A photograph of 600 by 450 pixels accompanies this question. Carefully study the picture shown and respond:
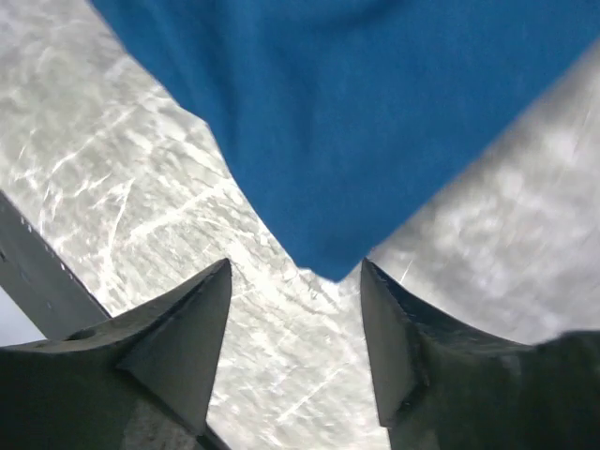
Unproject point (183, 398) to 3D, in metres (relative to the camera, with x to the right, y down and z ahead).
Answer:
(-0.032, 0.045, 0.093)

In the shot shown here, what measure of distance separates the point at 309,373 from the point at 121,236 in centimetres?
19.0

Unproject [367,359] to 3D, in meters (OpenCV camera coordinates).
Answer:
(0.039, 0.089, 0.239)

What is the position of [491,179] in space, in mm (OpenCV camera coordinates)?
(88, -21, 174)

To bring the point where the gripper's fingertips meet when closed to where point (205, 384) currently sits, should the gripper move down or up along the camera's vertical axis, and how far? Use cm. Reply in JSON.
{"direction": "down", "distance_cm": 3.1}

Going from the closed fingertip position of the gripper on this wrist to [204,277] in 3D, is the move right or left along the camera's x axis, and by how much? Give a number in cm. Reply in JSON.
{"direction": "left", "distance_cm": 2.9}

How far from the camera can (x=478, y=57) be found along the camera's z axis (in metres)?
0.135

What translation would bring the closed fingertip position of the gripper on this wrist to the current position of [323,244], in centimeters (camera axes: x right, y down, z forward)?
(1.3, -0.8, 3.5)

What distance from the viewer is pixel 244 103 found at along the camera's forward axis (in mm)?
179

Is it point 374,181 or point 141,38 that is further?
point 141,38

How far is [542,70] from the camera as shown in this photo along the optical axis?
5.33 inches

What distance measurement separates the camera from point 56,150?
308 millimetres

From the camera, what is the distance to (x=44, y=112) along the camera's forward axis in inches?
11.80

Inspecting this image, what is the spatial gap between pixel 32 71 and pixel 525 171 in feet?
1.167

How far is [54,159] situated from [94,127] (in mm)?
67

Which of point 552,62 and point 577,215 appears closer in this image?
point 552,62

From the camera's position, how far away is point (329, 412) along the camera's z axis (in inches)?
10.57

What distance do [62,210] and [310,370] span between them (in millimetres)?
264

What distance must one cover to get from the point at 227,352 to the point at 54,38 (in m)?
0.271

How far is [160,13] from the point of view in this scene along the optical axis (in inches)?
7.31

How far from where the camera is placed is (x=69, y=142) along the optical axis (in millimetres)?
298

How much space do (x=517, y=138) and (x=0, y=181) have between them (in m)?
0.445

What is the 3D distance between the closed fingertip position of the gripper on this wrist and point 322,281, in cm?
8.8

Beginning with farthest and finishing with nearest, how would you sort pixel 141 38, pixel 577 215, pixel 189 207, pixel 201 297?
pixel 189 207 → pixel 141 38 → pixel 577 215 → pixel 201 297

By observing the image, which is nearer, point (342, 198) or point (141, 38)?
point (342, 198)

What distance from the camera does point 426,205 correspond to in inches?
7.55

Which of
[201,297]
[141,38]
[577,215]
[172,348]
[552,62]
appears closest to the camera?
[172,348]
